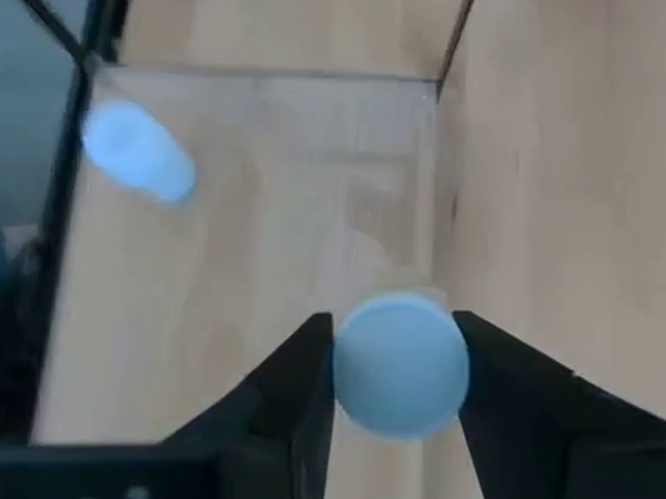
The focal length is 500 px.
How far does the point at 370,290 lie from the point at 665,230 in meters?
0.19

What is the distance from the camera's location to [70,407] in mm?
257

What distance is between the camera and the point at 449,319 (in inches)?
3.64

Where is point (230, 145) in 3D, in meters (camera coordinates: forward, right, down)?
(0.280, -0.057, -0.058)

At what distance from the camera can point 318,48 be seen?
1.106 ft

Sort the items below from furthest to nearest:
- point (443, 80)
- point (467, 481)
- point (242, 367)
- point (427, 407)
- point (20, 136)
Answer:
point (20, 136) → point (443, 80) → point (467, 481) → point (242, 367) → point (427, 407)

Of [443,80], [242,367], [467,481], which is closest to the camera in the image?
[242,367]

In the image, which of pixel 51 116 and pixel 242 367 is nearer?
pixel 242 367

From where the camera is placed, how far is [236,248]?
269 millimetres

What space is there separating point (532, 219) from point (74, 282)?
0.27 m

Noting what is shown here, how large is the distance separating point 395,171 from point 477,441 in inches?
7.87

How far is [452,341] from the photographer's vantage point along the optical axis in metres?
0.09

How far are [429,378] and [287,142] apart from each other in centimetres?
21.0

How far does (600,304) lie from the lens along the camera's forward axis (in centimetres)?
29.6

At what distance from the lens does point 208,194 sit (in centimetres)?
27.5

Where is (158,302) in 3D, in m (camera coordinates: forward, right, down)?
(0.265, -0.092, 0.028)

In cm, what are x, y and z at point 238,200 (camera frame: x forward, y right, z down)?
(27.4, -5.1, -2.6)

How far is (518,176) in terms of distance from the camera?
1.027ft

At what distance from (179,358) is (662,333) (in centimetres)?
27.7

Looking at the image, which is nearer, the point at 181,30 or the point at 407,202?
the point at 407,202

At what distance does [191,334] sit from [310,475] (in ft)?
0.66

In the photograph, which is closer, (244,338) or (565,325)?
(244,338)

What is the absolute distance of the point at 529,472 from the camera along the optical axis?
0.07 metres
